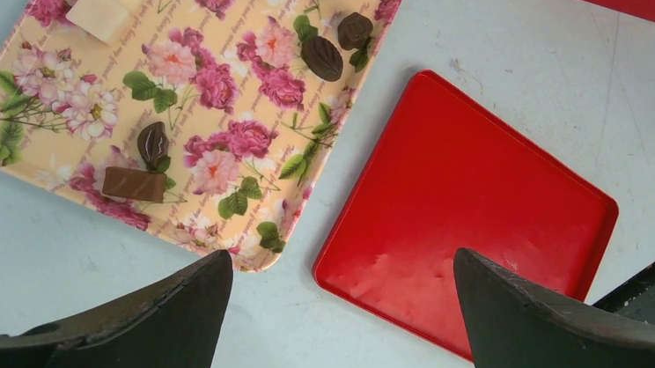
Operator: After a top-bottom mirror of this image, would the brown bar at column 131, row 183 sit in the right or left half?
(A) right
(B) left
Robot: (B)
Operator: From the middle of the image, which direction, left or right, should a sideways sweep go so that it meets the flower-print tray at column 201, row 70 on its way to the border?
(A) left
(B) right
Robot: (A)
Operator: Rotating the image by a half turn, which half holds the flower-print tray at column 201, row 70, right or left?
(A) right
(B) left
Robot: (A)
